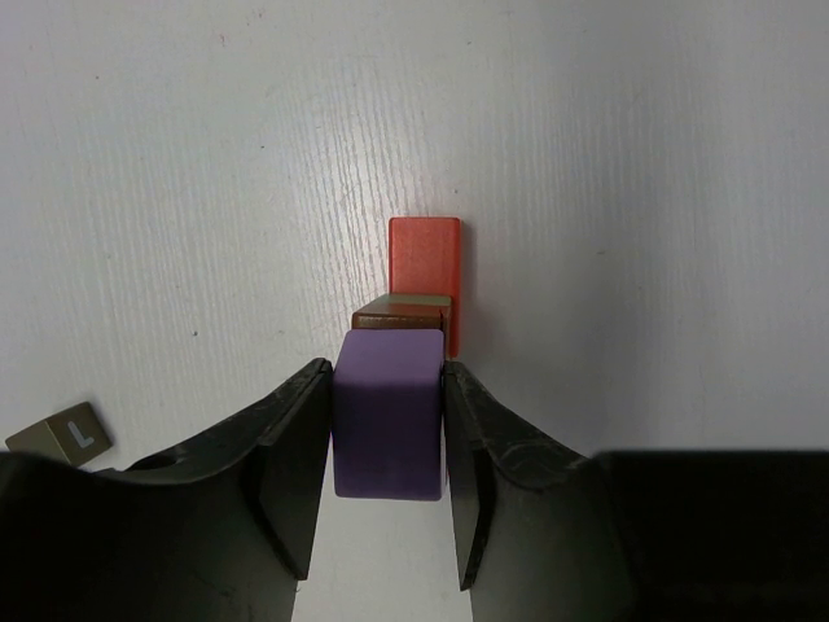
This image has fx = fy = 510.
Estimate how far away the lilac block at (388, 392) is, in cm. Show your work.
Physical size ≈ 4.8 cm
Endpoints: (388, 329), (388, 498)
Size in pixels = 498 - 329 = 169 px
Depth = focal length · physical size / size in pixels = 510 · 4.8 / 169 = 14.5 cm
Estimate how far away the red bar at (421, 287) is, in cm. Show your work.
Physical size ≈ 2.9 cm
Endpoints: (390, 287), (459, 287)
Size in pixels = 459 - 390 = 69 px
Depth = focal length · physical size / size in pixels = 510 · 2.9 / 69 = 21.4 cm
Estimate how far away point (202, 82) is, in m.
0.242
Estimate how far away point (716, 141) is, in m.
0.217
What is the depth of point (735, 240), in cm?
22.2
